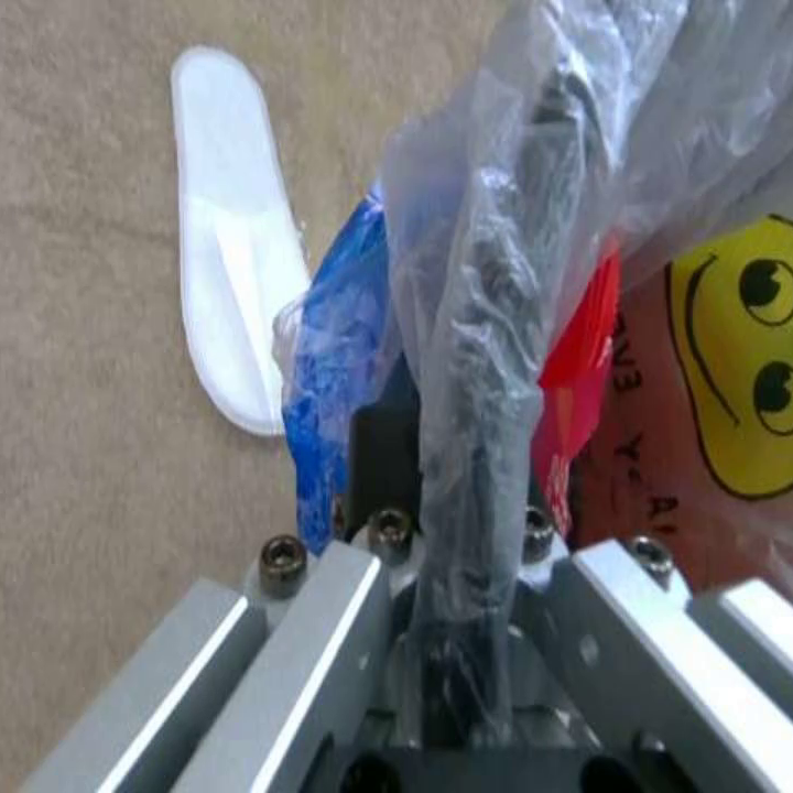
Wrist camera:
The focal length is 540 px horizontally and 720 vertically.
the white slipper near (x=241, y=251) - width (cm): 10
